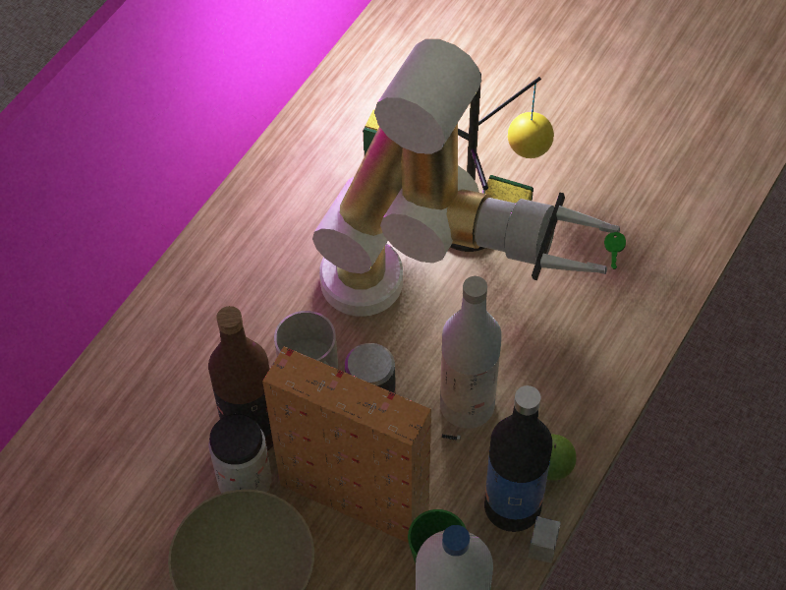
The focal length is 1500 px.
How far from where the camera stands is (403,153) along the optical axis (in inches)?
71.28

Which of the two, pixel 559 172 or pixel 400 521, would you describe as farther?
pixel 559 172

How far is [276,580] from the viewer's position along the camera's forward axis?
6.357 feet

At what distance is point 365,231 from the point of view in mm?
2003

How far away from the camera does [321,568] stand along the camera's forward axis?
1.951 metres

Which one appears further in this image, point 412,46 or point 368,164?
point 412,46

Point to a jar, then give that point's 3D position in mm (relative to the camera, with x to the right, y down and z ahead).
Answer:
[240,454], at (-192, 201, 1891)

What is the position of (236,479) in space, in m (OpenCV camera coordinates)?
(-0.201, 0.236, 1.928)

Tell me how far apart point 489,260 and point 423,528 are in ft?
1.530

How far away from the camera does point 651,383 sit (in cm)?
209.2

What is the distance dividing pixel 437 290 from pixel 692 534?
2.667 feet

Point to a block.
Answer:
(544,540)

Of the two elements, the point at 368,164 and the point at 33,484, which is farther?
the point at 33,484

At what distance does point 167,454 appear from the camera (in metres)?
2.040

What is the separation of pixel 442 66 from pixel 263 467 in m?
0.576

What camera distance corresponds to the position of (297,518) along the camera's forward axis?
1920 millimetres

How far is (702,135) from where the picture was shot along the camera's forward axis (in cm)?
232.4

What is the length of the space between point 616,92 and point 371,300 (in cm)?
55.8

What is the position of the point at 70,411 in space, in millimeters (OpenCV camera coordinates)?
(-446, 161, 2077)
